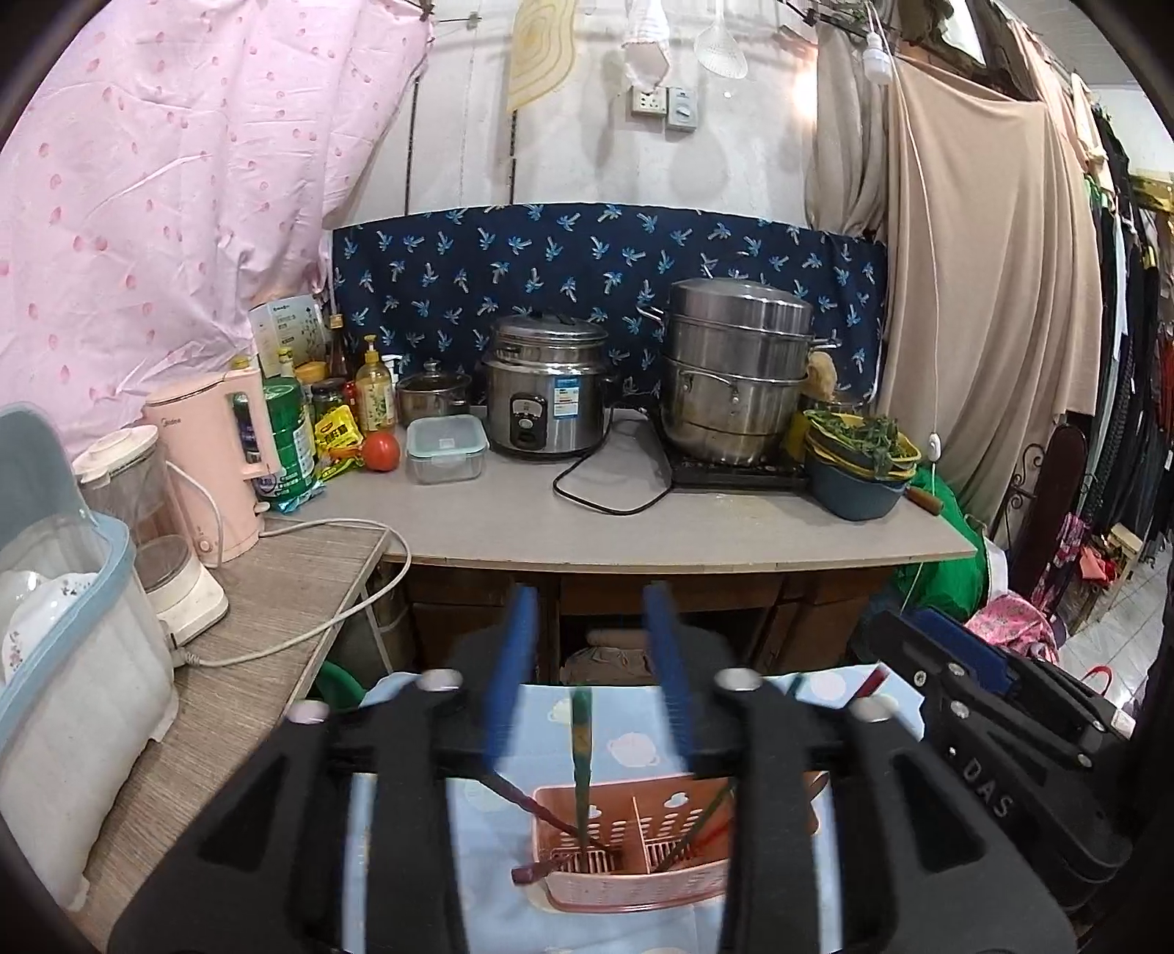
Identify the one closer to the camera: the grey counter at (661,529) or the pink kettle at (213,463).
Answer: pink kettle
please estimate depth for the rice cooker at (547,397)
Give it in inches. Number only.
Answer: 32.1
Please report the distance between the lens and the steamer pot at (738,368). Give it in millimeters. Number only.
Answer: 720
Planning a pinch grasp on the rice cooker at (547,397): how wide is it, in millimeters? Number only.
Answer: 233
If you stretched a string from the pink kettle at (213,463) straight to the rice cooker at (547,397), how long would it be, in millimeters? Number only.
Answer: 574
